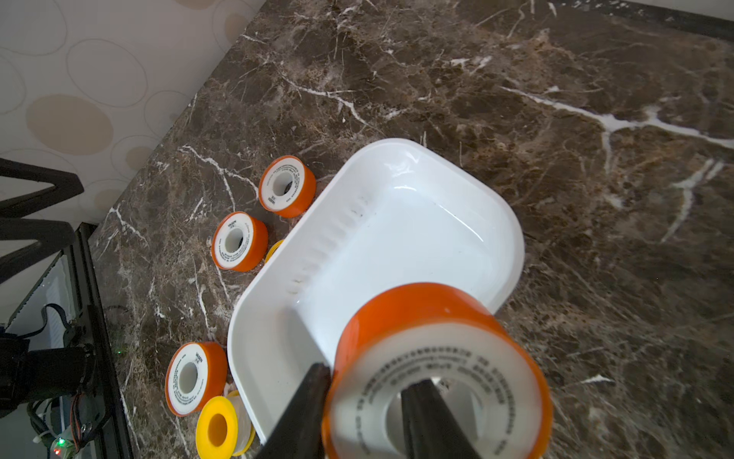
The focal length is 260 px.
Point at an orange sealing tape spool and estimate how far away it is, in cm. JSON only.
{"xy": [424, 332], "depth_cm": 7.4}
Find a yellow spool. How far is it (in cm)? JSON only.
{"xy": [220, 438], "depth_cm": 26.6}
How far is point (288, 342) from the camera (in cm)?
27.5
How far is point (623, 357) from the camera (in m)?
0.180
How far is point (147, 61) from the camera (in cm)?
48.6
